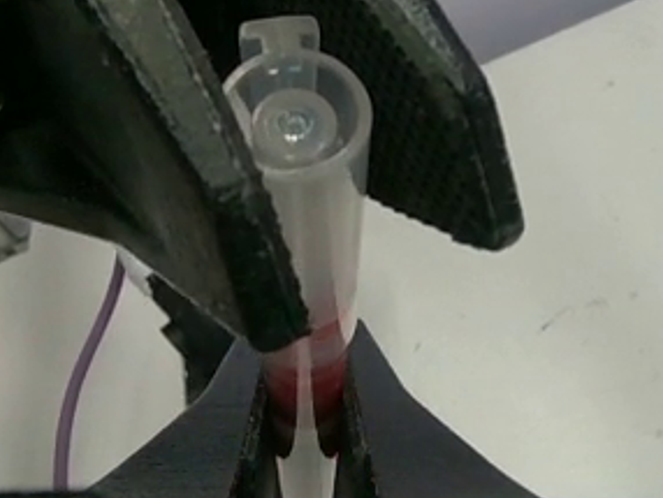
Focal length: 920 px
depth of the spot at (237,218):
6.0 cm
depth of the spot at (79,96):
7.8 cm
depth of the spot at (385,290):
63.0 cm
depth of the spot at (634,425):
50.2 cm
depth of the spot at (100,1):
6.3 cm
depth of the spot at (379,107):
6.9 cm
